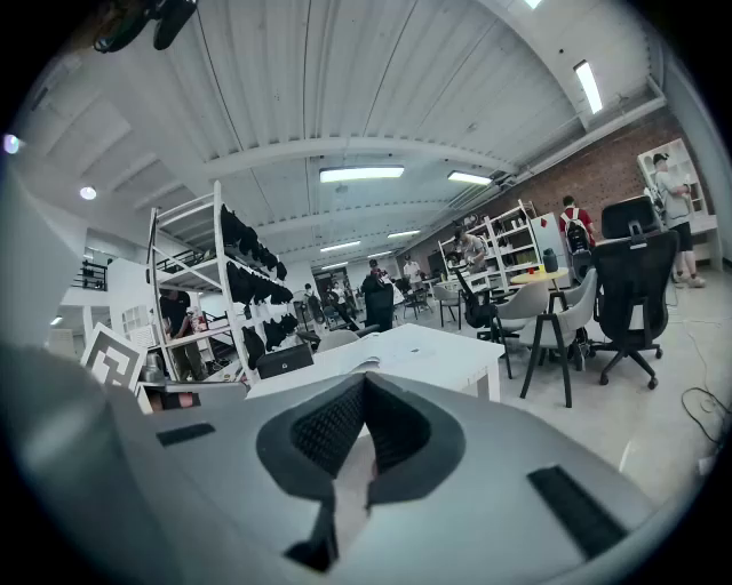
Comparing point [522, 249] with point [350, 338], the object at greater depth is point [522, 249].
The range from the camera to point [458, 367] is 38.5 cm.
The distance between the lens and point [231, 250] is 115.5 cm.
